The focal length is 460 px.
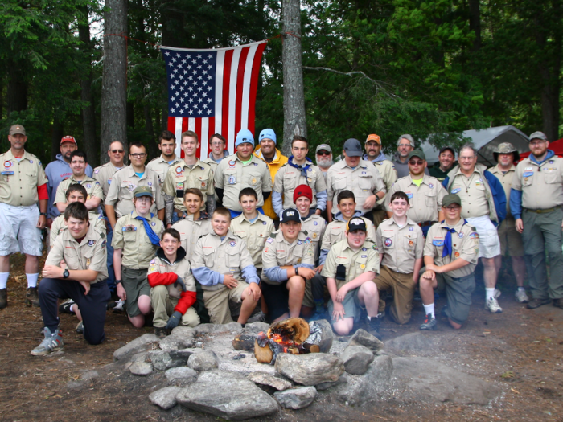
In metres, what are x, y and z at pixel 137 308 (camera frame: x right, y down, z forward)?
(-1.57, 1.06, 4.97)

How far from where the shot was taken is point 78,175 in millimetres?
5637

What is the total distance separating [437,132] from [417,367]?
4.75m

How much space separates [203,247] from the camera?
500cm

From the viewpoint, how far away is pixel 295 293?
16.2 feet

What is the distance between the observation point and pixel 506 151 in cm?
620

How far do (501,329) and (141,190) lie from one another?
428cm

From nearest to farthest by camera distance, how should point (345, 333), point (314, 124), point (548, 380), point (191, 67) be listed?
1. point (548, 380)
2. point (345, 333)
3. point (191, 67)
4. point (314, 124)

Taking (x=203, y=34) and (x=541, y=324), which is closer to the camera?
(x=541, y=324)

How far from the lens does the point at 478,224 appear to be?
5562mm

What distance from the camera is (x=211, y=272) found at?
16.2 ft

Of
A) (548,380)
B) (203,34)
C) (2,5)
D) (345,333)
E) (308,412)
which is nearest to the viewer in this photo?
(308,412)

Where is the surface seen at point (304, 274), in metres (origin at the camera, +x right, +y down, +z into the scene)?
(0.25, 0.68, 4.91)

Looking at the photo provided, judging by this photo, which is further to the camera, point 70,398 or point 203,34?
point 203,34

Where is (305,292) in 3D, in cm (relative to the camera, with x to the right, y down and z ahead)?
(27, 93, 525)

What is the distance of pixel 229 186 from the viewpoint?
19.1 ft

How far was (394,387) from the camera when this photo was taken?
3607 mm

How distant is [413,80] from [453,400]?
20.8 feet

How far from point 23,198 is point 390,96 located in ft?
19.1

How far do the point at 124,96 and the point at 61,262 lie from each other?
4.14 metres

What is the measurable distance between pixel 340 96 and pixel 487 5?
11477 millimetres

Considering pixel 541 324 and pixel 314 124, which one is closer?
pixel 541 324

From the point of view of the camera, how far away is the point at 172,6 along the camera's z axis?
36.6ft
